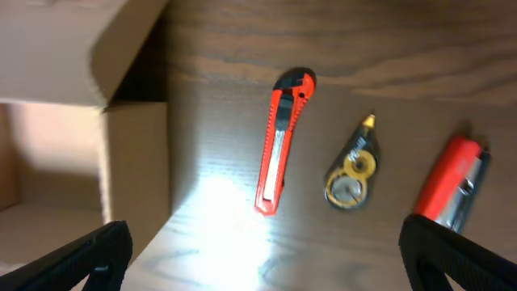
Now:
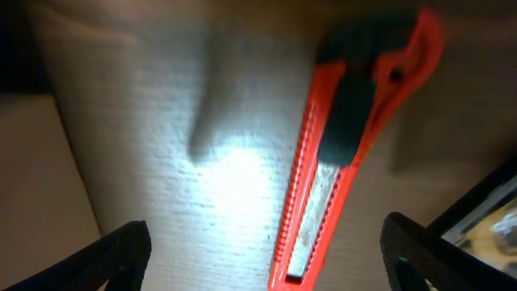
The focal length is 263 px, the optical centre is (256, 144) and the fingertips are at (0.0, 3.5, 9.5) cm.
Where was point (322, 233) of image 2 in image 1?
[279, 168]
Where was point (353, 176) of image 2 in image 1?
[291, 136]
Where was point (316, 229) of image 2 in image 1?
[276, 166]
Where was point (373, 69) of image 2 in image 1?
[292, 92]
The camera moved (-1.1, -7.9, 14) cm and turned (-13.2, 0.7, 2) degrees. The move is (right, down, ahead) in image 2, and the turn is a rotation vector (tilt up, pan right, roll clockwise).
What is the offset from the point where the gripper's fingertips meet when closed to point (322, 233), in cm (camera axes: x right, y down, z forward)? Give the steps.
In image 1: (279, 168)
Lens distortion: small
Corrected for the turn = (279, 168) rotated by (13.2, -0.7, -2) degrees = (276, 106)
Shift in y = 106 - 233 = -127 px
Pixels from centre = 106 - 144 = -38 px
Depth = (focal length * move down - pixels from centre * move ahead) / shift = (263 * (-7.9) - (-38) * 14) / (-127) = (-2077.7 - (-532)) / (-127) = -1545.7 / (-127) = 12.2 cm
Right of the camera = (x - centre x) * depth / focal length = (322 - 256) * 12.2 / 263 = 3.1 cm
Down from the camera = (y - centre y) * depth / focal length = (233 - 144) * 12.2 / 263 = 4.1 cm
From the fingertips = (right, down, depth) - fingertips = (3.1, 4.1, 12.2) - (0.0, 3.5, 9.5) = (3.1, 0.6, 2.7) cm
Between the fingers? no
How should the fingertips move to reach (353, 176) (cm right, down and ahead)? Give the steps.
In image 1: (291, 136)
Lens distortion: small
Corrected for the turn = (291, 136) rotated by (13.2, -0.7, -2) degrees = (287, 73)
Shift in y = 73 - 176 = -103 px
Pixels from centre = 73 - 144 = -71 px
Depth = (focal length * move down - pixels from centre * move ahead) / shift = (263 * (-7.9) - (-71) * 14) / (-103) = (-2077.7 - (-994)) / (-103) = -1083.7 / (-103) = 10.5 cm
Right of the camera = (x - centre x) * depth / focal length = (353 - 256) * 10.5 / 263 = 3.9 cm
Down from the camera = (y - centre y) * depth / focal length = (176 - 144) * 10.5 / 263 = 1.3 cm
From the fingertips = (right, down, depth) - fingertips = (3.9, 1.3, 10.5) - (0.0, 3.5, 9.5) = (3.9, -2.2, 1.0) cm
Between the fingers? no
